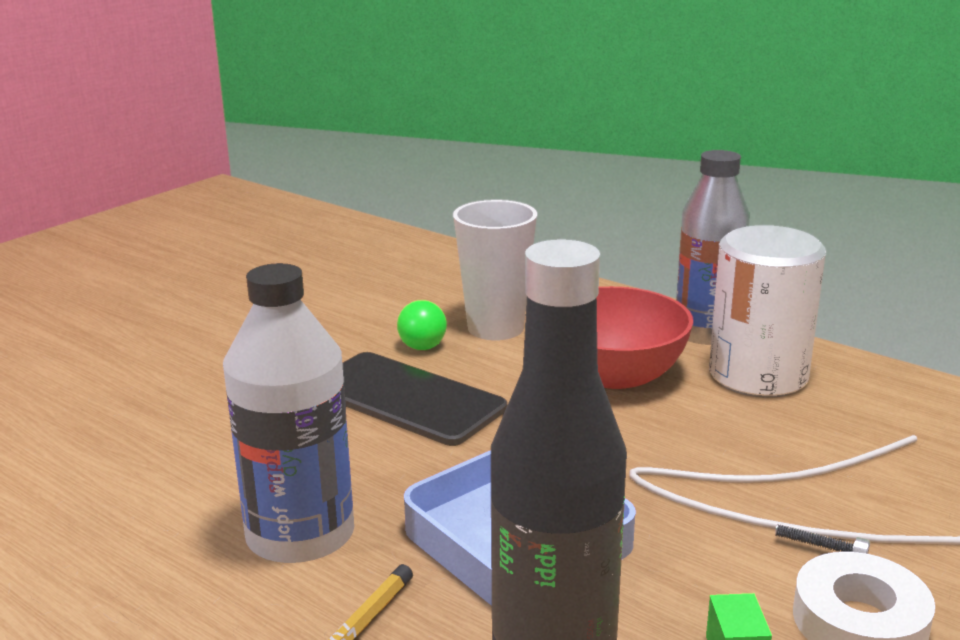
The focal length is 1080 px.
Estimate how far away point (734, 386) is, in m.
0.798
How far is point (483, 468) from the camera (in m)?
0.686
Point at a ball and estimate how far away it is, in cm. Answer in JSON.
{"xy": [421, 325], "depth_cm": 84.9}
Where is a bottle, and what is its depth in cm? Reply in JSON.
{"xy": [558, 465], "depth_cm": 45.0}
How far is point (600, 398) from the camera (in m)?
0.456
